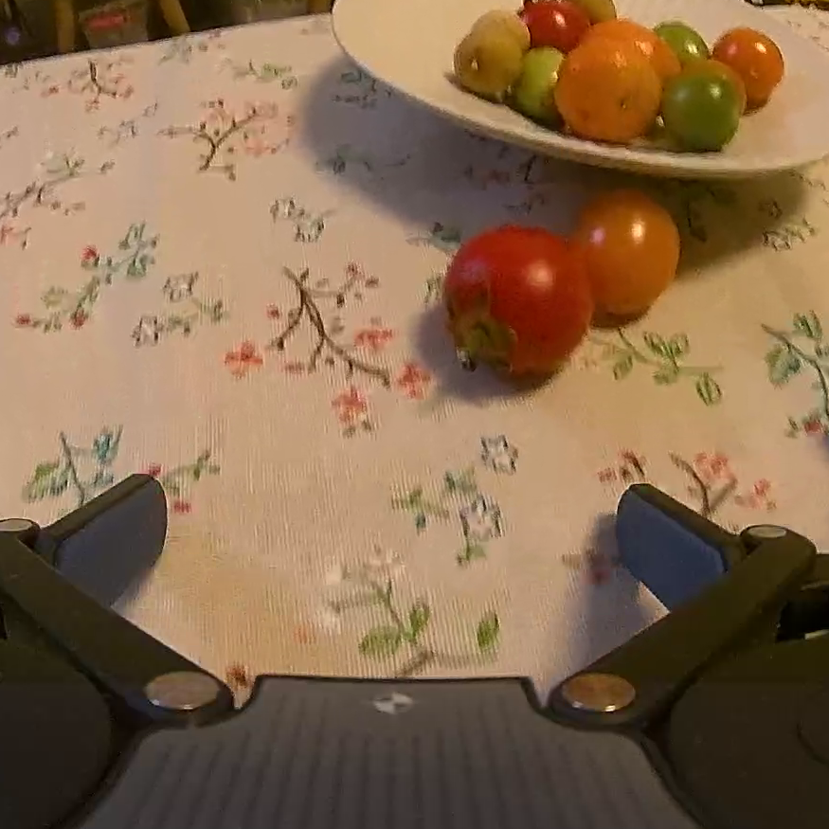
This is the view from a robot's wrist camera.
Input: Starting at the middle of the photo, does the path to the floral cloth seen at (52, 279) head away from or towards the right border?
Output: away from
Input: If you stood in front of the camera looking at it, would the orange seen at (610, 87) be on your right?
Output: no
